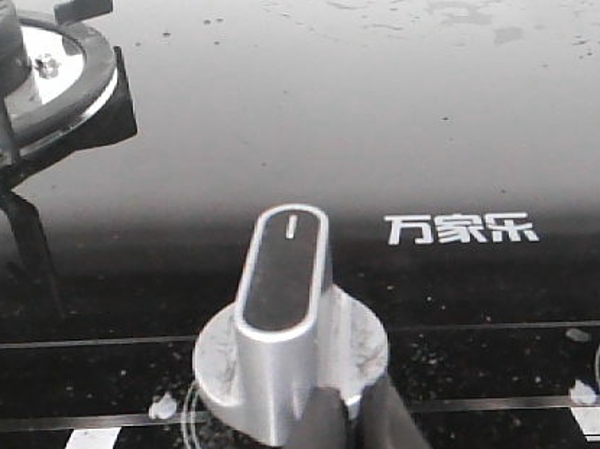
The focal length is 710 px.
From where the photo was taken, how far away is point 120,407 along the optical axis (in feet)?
0.562

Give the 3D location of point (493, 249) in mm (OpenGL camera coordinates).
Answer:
(59, -8, -215)

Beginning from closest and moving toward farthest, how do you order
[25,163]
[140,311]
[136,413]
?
[136,413]
[140,311]
[25,163]

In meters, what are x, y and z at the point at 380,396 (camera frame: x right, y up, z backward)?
(0.011, -0.023, -0.095)

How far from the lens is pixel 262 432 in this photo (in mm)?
143

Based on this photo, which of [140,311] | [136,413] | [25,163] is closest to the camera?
[136,413]

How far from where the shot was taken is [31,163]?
0.883 feet

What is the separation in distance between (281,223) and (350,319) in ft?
0.091

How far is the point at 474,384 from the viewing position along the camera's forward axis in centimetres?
17.0

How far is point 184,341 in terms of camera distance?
0.619 ft

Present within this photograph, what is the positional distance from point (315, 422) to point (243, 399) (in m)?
0.052

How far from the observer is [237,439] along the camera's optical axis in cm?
16.1

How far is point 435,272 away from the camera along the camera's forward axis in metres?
0.207

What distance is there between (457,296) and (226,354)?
0.244 feet

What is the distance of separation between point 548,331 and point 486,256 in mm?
35

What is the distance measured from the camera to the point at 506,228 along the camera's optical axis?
0.734ft

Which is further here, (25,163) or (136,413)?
(25,163)

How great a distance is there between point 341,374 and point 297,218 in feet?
0.116

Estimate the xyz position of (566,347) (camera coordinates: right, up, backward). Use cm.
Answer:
(6.8, -3.2, -17.8)

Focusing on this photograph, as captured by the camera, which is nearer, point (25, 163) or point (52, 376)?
point (52, 376)

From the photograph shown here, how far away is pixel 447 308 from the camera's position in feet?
0.634

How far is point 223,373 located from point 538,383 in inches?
3.01

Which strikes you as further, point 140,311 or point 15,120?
point 15,120
